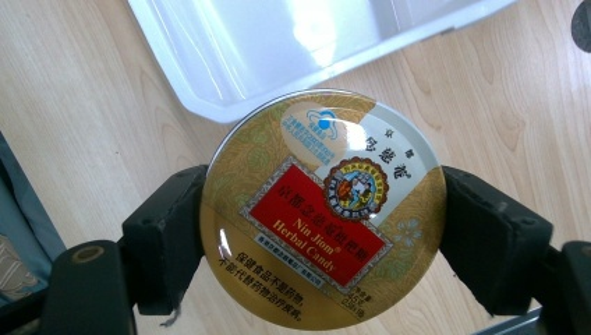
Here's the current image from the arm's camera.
The camera is separated from pixel (333, 214) by 81 mm.
The camera is separated from the round gold candy tin located at (321, 210) by 80 mm.
The camera is separated from pixel (338, 66) by 132 mm.
